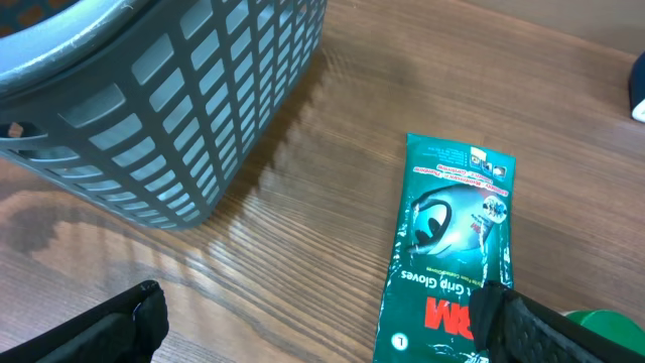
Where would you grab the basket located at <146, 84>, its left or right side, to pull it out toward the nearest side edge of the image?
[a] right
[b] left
b
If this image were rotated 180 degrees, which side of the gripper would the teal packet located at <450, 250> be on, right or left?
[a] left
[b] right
a
